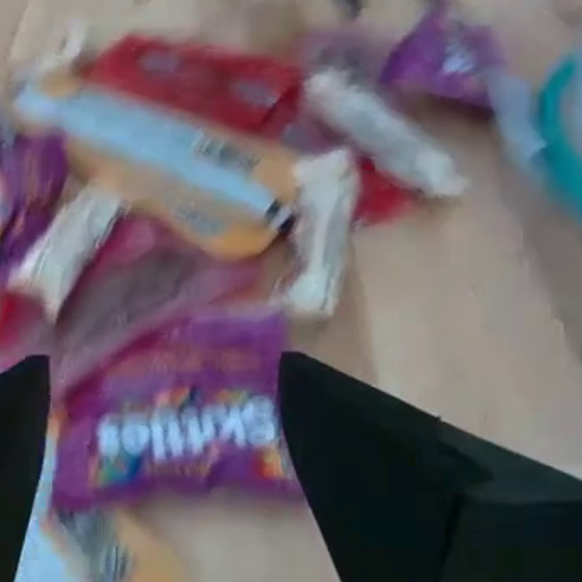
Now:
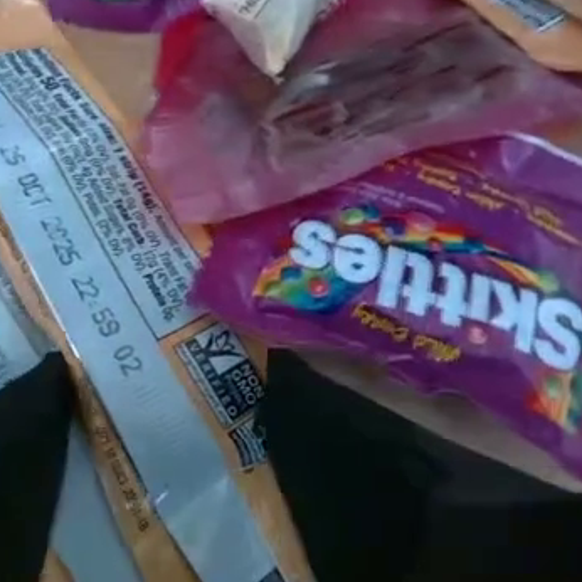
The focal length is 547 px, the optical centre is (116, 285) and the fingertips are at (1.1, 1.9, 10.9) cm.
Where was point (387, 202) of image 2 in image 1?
[134, 387]
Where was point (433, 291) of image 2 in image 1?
[182, 435]
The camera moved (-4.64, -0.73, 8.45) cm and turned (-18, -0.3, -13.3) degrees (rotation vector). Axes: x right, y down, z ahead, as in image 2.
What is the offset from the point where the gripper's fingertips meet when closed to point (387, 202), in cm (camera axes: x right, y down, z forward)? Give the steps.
In image 1: (134, 387)
Lens distortion: small
With the camera's turn undone = (134, 387) rotated by (18, 0.3, 13.3) degrees = (133, 217)
Parallax in x = 133 - 387 = -254 px
Pixels from centre = 133 - 116 = 17 px
Depth = (focal length × move right - pixels from centre × move ahead) / parallax = (547 × (-4.64) - 17 × 8.45) / (-254) = (-2538.08 - 143.65) / (-254) = -2681.73 / (-254) = 10.6 cm
Right of the camera = (x - centre x) × depth / focal length = (387 - 116) × 10.6 / 547 = 5.3 cm
Down from the camera = (y - centre y) × depth / focal length = (202 - 285) × 10.6 / 547 = -1.6 cm
Offset = (right, down, depth) - fingertips = (5.3, -1.6, 10.6) - (1.1, 1.9, 10.9) = (4.2, -3.5, -0.3) cm
Between the fingers? no
